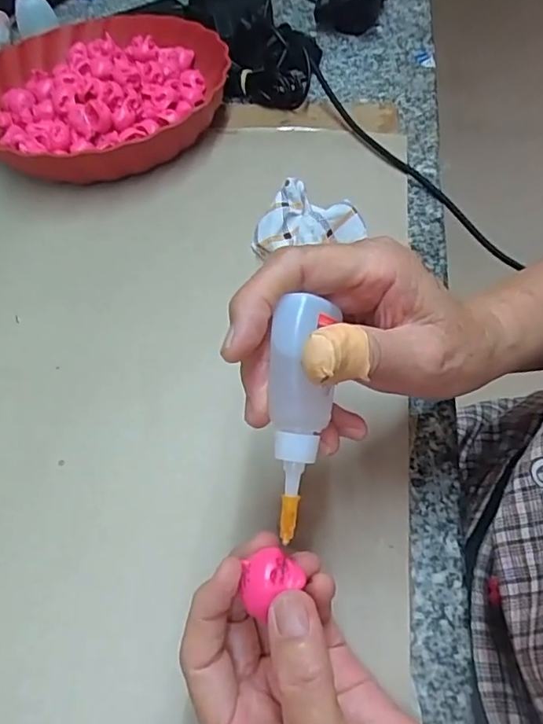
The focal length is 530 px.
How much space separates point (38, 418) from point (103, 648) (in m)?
0.15

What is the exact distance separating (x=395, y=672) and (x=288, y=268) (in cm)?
19.5

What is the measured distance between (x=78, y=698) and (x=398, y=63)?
62.5 cm

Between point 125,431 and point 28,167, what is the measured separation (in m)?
0.26

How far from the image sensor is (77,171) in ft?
1.41

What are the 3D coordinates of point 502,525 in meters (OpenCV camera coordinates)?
(0.111, 0.079, 0.259)

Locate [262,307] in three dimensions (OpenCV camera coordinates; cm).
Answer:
(-0.4, -2.0, 19.0)

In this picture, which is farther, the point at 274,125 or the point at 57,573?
the point at 274,125

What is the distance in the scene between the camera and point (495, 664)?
11.28 inches

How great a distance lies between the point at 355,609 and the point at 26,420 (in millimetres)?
227

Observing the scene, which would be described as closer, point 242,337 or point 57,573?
point 242,337

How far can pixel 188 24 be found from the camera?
0.54 meters

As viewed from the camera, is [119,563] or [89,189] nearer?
[119,563]

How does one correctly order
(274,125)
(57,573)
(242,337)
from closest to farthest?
(242,337) < (57,573) < (274,125)

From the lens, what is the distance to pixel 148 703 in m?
0.24

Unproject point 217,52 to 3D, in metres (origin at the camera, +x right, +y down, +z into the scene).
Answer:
(-0.054, -0.304, 0.516)

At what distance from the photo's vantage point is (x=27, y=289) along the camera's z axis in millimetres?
396

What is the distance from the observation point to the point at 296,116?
51.1cm

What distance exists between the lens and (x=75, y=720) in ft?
0.78

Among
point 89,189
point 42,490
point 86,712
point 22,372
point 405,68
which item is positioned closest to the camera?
point 86,712

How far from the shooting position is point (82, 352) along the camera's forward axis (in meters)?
0.36

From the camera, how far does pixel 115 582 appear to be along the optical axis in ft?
0.89

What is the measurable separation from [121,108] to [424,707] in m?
0.48
